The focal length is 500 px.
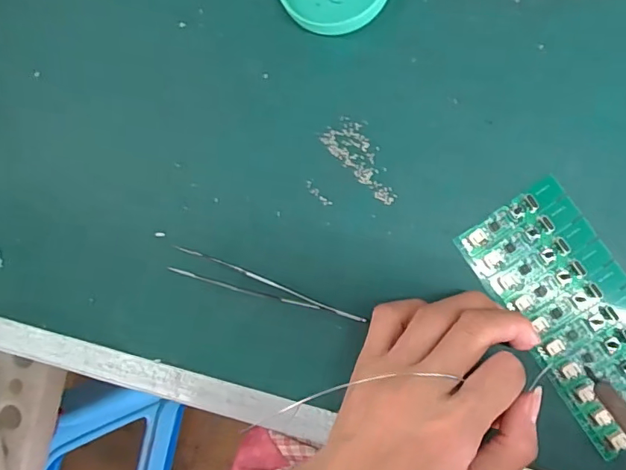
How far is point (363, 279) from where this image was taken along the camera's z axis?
10.93 inches

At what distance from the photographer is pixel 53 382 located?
1.789 ft

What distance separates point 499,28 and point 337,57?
3.56 inches

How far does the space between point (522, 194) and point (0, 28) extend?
0.334 meters

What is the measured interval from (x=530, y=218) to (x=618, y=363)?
88 millimetres

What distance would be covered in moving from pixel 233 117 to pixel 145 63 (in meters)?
0.061

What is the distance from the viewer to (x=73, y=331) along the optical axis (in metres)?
0.315

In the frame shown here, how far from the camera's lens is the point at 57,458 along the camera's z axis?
2.170 feet

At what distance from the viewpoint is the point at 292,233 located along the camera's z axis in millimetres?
289

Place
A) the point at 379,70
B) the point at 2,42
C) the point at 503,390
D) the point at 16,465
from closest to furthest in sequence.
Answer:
1. the point at 503,390
2. the point at 379,70
3. the point at 2,42
4. the point at 16,465

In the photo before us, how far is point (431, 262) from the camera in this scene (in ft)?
0.888

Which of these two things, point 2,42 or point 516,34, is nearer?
point 516,34

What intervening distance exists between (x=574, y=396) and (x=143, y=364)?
0.244 m

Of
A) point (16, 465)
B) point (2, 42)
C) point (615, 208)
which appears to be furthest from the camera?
point (16, 465)

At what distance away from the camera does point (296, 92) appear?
30.0 centimetres

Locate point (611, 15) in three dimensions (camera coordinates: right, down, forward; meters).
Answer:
(0.160, -0.116, 0.267)

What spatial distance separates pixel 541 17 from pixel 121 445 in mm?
1198

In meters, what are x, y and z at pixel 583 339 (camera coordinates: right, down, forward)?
(0.143, 0.055, 0.249)

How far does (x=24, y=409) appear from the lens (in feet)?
1.751

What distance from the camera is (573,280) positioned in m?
0.254

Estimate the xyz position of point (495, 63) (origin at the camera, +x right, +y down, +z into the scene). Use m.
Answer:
(0.101, -0.093, 0.276)

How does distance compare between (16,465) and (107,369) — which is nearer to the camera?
(107,369)

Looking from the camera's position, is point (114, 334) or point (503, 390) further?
point (114, 334)
